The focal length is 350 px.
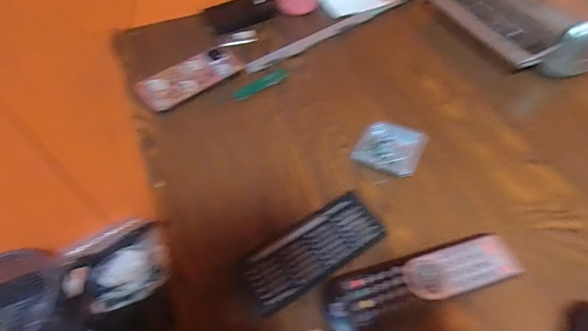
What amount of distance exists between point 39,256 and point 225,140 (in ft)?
2.735

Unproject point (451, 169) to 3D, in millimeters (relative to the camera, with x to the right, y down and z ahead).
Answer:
(194, 4, 429)

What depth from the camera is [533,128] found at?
0.460 metres

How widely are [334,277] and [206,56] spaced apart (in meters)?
0.355

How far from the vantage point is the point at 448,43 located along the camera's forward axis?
548mm

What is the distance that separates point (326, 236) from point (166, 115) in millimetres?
279

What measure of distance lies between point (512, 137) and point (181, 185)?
16.64 inches

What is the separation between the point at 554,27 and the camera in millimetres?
492

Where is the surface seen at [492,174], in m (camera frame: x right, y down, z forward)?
(0.241, 0.011, 0.425)

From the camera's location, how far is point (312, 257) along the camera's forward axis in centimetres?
35.1

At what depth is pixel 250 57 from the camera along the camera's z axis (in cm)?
52.3

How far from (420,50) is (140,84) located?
41.8 centimetres

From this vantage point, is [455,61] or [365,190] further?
[455,61]

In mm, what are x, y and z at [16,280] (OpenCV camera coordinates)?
(-754, 313, 951)

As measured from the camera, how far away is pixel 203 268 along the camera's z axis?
1.155ft

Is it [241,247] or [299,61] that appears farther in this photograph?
[299,61]

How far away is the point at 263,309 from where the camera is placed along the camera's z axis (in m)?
0.324

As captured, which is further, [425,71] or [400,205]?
[425,71]

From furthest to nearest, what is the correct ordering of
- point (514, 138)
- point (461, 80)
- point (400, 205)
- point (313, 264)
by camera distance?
point (461, 80) > point (514, 138) > point (400, 205) > point (313, 264)

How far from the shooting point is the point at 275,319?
0.321 metres

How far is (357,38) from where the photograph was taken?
0.552m

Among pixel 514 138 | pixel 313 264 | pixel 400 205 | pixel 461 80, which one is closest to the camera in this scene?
pixel 313 264

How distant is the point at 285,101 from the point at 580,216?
0.373 meters
